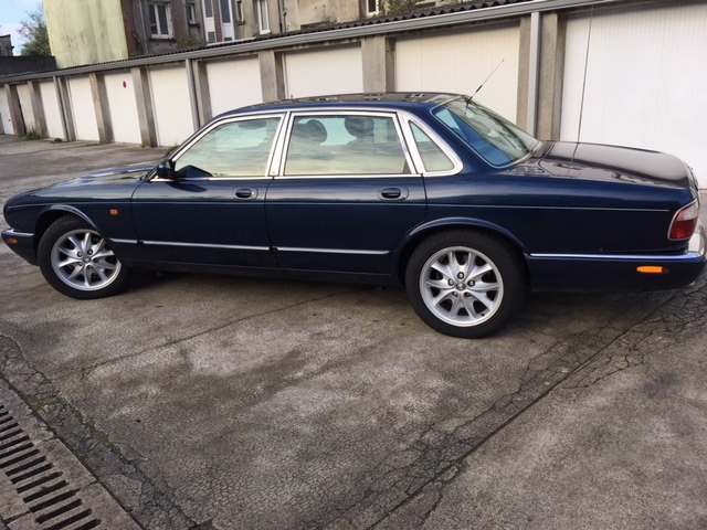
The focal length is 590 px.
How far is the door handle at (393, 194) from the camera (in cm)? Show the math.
Opposite edges: (379, 193), (407, 193)
True span ≈ 15.3 cm
Apparent span = 407 - 379 = 28 px
Depth = focal length × true span / apparent span = 590 × 15.3 / 28 = 322.4 cm
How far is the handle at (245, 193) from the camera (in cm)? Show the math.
Opposite edges: (234, 193), (256, 193)
True span ≈ 13.4 cm
Apparent span = 256 - 234 = 22 px
Depth = focal length × true span / apparent span = 590 × 13.4 / 22 = 359.4 cm
